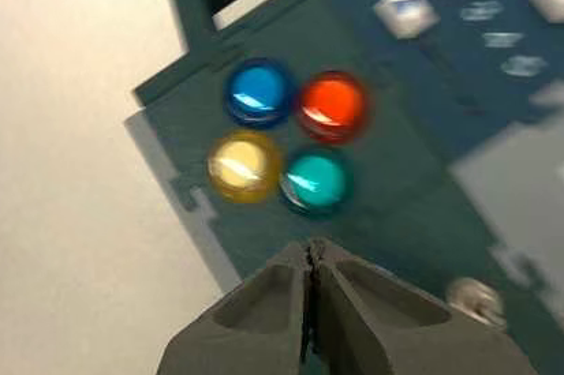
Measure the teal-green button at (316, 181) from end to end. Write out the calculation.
True size ≈ 2.8 cm
Edge pixels: (282, 181), (348, 181)
Size in the image = 348 − 282 = 66 px
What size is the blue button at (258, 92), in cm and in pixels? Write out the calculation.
True size ≈ 3.0 cm
Edge pixels: (258, 59), (258, 127)
Size in the image = 127 − 59 = 68 px
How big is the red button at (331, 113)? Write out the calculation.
True size ≈ 3.0 cm
Edge pixels: (329, 142), (336, 72)
Size in the image = √((336 − 329)² + (142 − 72)²) = 70 px
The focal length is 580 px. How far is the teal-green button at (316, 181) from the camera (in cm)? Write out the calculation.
Distance from the camera = focal length × true size ÷ size in the image = 580 × 2.8 ÷ 66 = 24.6 cm
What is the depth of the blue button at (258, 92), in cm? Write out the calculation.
Distance from the camera = focal length × true size ÷ size in the image = 580 × 3.0 ÷ 68 = 25.6 cm
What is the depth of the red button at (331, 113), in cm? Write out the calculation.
Distance from the camera = focal length × true size ÷ size in the image = 580 × 3.0 ÷ 70 = 24.9 cm
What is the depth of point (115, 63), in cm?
37.2
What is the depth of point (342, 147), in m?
0.25
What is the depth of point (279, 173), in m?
0.25
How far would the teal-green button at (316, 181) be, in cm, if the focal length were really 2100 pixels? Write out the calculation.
Distance from the camera = focal length × true size ÷ size in the image = 2100 × 2.8 ÷ 66 = 89.1 cm
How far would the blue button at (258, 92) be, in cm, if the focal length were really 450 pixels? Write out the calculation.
Distance from the camera = focal length × true size ÷ size in the image = 450 × 3.0 ÷ 68 = 19.9 cm
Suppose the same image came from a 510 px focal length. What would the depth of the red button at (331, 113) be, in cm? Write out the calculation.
Distance from the camera = focal length × true size ÷ size in the image = 510 × 3.0 ÷ 70 = 21.9 cm
